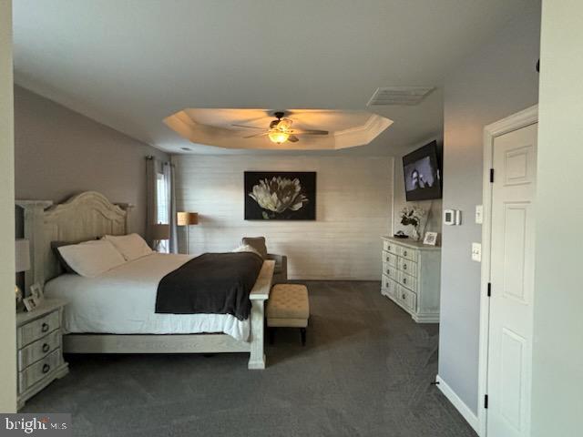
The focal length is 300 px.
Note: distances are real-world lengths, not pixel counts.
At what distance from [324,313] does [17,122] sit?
3920 mm

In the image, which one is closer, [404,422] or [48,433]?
[48,433]

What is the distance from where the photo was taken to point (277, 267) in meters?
4.91

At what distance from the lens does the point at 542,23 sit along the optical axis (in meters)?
0.77

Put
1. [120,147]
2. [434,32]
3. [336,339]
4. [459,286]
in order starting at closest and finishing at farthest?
[434,32] < [459,286] < [336,339] < [120,147]

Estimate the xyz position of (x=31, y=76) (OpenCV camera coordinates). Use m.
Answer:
(-2.11, -1.16, 2.43)

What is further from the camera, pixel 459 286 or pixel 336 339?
pixel 336 339

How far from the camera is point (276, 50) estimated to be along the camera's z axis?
202cm

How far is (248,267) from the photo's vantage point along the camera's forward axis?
3.31 metres

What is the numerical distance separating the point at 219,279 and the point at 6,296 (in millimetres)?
2206

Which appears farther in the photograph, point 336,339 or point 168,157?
point 168,157

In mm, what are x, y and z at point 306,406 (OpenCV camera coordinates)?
(113, 1411, 2246)

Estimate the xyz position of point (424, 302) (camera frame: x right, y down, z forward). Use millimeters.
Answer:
(1753, 1107, 3932)

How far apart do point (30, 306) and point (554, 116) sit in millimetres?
3374

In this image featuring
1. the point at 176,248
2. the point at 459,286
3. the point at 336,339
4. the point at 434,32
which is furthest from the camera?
the point at 176,248

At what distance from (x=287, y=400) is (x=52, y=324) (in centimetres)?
204

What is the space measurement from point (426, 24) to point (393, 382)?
2.66 metres

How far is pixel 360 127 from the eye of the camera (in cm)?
477

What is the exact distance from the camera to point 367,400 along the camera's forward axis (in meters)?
2.32

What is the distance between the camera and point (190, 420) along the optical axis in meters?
2.11

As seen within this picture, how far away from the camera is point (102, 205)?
3828 mm

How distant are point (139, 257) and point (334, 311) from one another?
2771 millimetres

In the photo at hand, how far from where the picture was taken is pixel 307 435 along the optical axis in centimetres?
197
